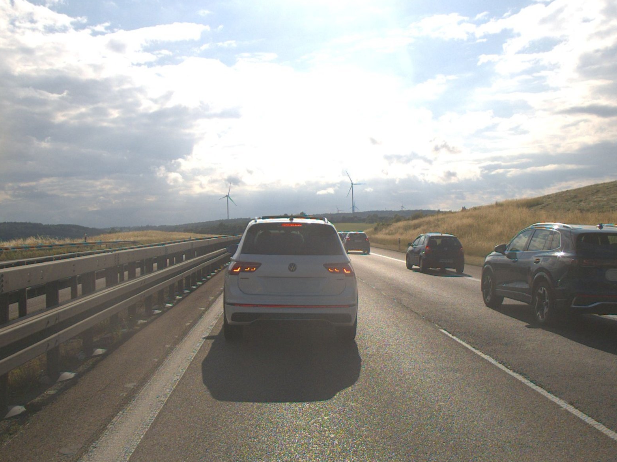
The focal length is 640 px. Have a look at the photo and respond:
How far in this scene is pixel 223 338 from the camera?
8.82 metres

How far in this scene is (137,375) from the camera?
6.67 m

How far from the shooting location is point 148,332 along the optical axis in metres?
9.54

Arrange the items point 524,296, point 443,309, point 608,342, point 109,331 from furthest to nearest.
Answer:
point 443,309
point 524,296
point 109,331
point 608,342

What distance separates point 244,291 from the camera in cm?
794

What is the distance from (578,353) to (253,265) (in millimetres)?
4190

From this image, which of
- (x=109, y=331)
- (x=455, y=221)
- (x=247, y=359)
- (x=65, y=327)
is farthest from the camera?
(x=455, y=221)

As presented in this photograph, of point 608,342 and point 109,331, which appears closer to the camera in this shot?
point 608,342

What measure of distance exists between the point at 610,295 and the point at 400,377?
4541 mm

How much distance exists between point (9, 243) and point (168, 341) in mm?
38161

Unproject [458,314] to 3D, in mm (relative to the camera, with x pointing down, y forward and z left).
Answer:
(1445, 11666, -2716)

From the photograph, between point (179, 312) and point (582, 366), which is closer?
point (582, 366)

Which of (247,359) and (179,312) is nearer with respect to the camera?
(247,359)

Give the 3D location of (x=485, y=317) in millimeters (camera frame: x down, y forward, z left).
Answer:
(1446, 11261, -3098)

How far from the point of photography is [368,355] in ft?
25.6

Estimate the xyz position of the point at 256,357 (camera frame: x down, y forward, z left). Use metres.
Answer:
(1.44, 7.62, 0.62)

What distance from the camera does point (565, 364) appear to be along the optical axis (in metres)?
7.43

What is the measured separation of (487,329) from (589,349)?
1.69 metres

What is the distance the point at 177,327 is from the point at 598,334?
6416mm

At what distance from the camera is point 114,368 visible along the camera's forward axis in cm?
705

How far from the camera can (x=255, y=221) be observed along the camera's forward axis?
327 inches

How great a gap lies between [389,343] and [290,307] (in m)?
1.58

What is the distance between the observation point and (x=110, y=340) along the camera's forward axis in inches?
367
